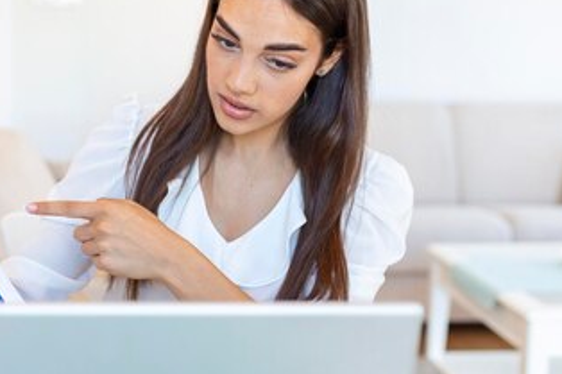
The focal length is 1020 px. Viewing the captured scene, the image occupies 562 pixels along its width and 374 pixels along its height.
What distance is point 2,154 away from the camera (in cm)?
266

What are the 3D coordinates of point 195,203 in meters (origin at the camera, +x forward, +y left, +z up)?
(1.39, 0.12, -0.02)

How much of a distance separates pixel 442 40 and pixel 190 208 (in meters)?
3.10

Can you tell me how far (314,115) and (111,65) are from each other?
2.78 meters

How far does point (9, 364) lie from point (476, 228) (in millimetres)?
3057

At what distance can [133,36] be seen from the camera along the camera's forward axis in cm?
406

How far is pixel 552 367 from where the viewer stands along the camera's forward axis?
292 cm

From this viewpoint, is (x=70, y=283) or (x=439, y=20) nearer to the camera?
(x=70, y=283)

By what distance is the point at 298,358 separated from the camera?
0.61 m

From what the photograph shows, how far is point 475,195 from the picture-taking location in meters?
4.07

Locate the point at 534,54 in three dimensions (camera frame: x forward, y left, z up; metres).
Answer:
(4.37, -1.05, 0.55)

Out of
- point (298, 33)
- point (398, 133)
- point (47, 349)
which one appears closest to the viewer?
point (47, 349)

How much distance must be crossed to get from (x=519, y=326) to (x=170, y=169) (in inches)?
51.8

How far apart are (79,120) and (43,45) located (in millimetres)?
335

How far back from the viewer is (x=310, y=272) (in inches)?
52.0

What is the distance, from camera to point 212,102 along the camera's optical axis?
1317 mm

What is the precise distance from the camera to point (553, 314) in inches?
94.1

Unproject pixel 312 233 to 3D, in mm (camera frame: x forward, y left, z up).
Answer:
(1328, -40, -60)

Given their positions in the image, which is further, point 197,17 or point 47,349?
point 197,17

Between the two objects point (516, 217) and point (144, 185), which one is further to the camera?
point (516, 217)

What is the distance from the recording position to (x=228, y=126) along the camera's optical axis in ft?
4.16

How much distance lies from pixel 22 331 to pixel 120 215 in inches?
21.4

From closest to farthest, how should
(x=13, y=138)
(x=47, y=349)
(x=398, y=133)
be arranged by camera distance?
(x=47, y=349), (x=13, y=138), (x=398, y=133)
